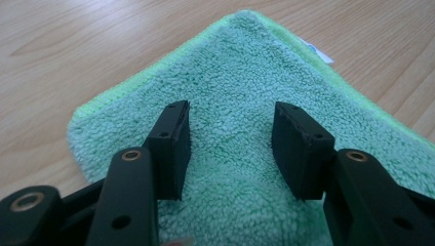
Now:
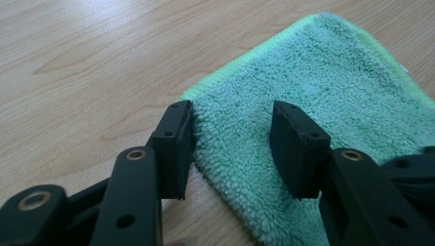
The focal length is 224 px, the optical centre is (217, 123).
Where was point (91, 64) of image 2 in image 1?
[66, 46]
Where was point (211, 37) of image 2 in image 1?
[183, 18]
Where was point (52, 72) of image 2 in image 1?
[28, 54]
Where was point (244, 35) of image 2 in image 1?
[216, 15]
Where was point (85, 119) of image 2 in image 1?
[58, 96]
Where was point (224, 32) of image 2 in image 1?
[195, 13]
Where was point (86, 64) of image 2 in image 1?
[61, 46]
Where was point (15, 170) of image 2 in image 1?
out of view
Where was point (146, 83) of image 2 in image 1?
[117, 62]
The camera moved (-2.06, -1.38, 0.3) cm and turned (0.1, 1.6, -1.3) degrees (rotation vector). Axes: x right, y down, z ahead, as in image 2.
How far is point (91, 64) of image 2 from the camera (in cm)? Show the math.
Match in image 1: (66, 46)
Lens distortion: small
Corrected for the turn = (66, 46) rotated by (-0.1, -1.6, 1.3) degrees = (59, 41)
Parallax in x = 59 - 91 = -32 px
Pixels from centre = 59 - 217 = -158 px
Depth = (focal length * move right - pixels from centre * move ahead) / parallax = (224 * (-2.06) - (-158) * 0.3) / (-32) = (-461.44 - (-47.4)) / (-32) = -414.04 / (-32) = 12.9 cm
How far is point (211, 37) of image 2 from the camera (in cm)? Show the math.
Match in image 1: (183, 18)
Lens distortion: small
Corrected for the turn = (183, 18) rotated by (-0.1, -1.6, 1.3) degrees = (179, 17)
Parallax in x = 179 - 211 = -32 px
Pixels from centre = 179 - 217 = -38 px
Depth = (focal length * move right - pixels from centre * move ahead) / parallax = (224 * (-2.06) - (-38) * 0.3) / (-32) = (-461.44 - (-11.4)) / (-32) = -450.04 / (-32) = 14.1 cm
